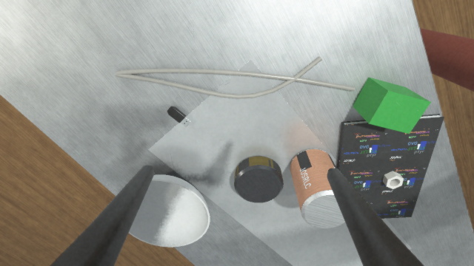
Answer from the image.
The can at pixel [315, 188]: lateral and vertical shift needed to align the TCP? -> 10.4 cm right; 14.0 cm down
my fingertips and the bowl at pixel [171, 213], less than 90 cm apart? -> yes
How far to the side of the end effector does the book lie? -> 24.5 cm right
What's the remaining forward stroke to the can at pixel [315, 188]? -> 13.8 cm
